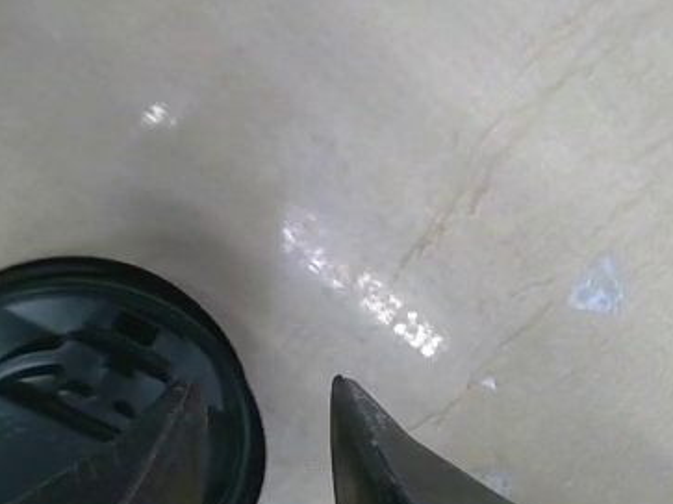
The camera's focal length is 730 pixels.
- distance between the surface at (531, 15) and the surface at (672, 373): 0.116 meters.
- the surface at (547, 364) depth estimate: 0.223 meters.
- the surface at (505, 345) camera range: 0.220 meters.
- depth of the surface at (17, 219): 0.190 meters.
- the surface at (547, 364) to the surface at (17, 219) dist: 0.158 meters.
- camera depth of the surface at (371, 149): 0.205 meters.
